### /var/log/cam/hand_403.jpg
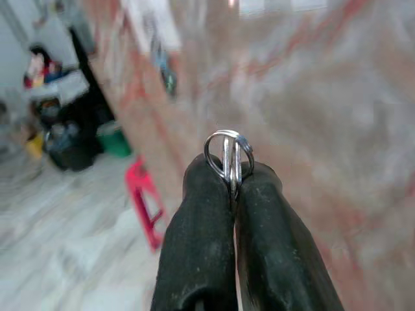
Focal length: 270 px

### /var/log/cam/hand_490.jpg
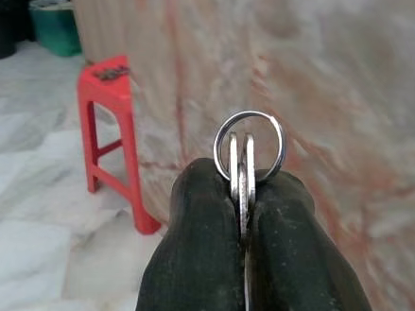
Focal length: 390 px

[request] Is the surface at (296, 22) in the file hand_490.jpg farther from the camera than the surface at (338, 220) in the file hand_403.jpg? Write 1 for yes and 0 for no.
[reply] 1
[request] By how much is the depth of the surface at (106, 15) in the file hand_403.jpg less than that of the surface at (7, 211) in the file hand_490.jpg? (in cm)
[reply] 71.6 cm
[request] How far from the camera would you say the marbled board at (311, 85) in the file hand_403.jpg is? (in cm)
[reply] Approx. 29.2 cm
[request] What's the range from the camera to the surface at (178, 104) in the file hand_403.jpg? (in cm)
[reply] Approx. 45.9 cm
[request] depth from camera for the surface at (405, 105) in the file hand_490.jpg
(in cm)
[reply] Approx. 38.5 cm
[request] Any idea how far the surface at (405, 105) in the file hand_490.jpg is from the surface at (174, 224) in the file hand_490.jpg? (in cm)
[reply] Approx. 38.3 cm
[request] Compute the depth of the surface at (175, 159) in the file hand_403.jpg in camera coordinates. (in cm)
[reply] Approx. 55.3 cm
